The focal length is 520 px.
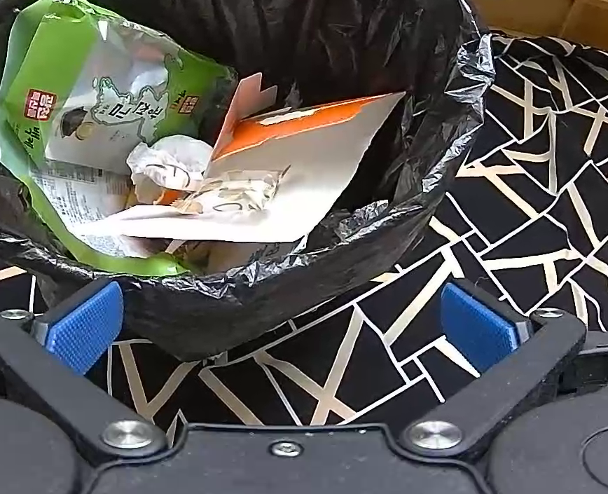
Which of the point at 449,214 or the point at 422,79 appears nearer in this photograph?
the point at 422,79

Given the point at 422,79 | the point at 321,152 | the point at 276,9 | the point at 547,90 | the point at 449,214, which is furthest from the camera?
the point at 547,90

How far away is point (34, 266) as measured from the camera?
0.156 meters

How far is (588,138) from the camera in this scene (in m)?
0.493

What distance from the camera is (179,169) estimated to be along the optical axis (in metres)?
0.320

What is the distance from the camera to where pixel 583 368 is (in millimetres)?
88

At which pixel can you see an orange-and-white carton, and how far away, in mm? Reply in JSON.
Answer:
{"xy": [309, 150], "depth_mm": 284}

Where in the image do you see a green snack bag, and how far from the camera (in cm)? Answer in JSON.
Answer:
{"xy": [99, 93], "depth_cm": 29.2}

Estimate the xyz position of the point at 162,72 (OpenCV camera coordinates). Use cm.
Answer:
(-9.3, -11.3, 32.2)

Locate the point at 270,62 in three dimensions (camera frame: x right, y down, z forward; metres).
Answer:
(-0.024, -0.131, 0.358)

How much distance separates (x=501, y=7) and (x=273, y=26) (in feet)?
1.147

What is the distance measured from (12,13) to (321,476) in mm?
316

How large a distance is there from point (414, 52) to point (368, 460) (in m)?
0.221

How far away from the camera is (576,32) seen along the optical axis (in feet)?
1.776

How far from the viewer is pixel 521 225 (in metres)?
0.437

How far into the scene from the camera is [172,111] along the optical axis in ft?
1.130

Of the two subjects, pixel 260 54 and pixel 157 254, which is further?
pixel 260 54

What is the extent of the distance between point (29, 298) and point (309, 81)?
0.280 m

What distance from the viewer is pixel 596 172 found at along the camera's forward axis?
46.1 centimetres
